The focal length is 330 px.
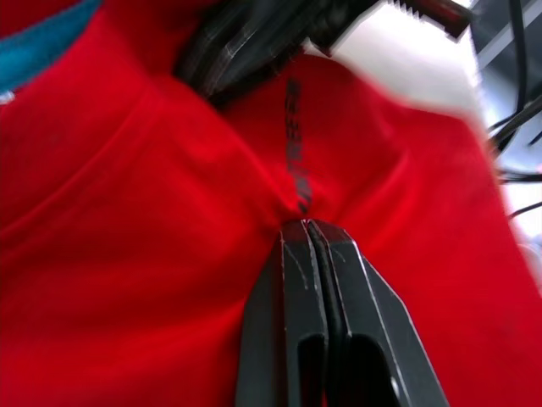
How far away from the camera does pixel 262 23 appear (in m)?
0.097

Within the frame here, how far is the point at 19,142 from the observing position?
6.7 cm

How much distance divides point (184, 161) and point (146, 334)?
0.041 m

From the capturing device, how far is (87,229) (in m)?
0.069

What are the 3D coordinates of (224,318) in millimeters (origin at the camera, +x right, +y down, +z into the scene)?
(-11, 26, 75)

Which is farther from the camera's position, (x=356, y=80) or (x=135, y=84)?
(x=356, y=80)

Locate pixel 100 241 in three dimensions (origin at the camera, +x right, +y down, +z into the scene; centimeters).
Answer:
(-3.6, 0.8, 7.0)

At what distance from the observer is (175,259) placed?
77mm

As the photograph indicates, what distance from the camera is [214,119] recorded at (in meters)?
0.093

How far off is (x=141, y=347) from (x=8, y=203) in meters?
0.039

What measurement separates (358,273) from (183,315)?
40 millimetres

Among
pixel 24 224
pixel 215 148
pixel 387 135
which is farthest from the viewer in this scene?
pixel 387 135

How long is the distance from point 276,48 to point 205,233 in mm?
63

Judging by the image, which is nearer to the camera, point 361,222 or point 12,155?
point 12,155

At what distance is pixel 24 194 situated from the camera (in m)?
0.066

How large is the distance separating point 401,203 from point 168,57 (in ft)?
0.295

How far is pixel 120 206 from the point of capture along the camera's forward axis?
72 millimetres

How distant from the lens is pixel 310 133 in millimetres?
124

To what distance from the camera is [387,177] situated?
123 millimetres

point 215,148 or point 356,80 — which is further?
point 356,80

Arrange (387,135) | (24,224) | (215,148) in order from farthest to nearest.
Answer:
(387,135), (215,148), (24,224)

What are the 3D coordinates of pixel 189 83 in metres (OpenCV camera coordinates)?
(-0.024, -0.035, 0.096)
